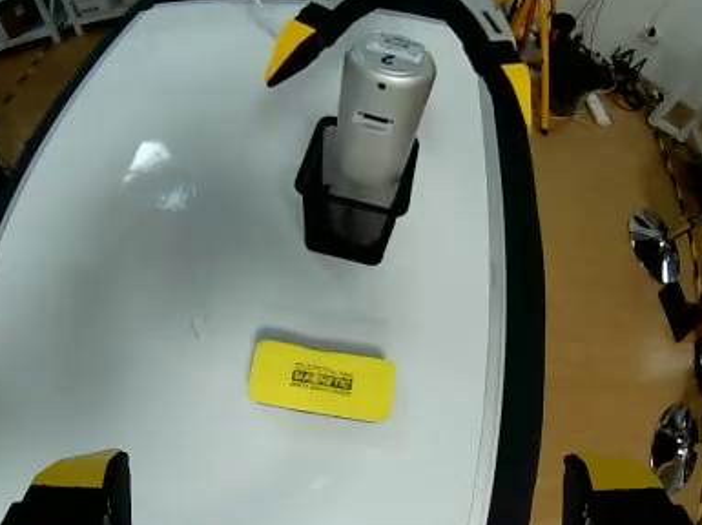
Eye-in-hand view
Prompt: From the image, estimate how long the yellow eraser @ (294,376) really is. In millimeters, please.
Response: 108

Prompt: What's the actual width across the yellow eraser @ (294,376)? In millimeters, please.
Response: 47

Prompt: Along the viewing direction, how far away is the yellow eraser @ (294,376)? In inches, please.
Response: 11.1

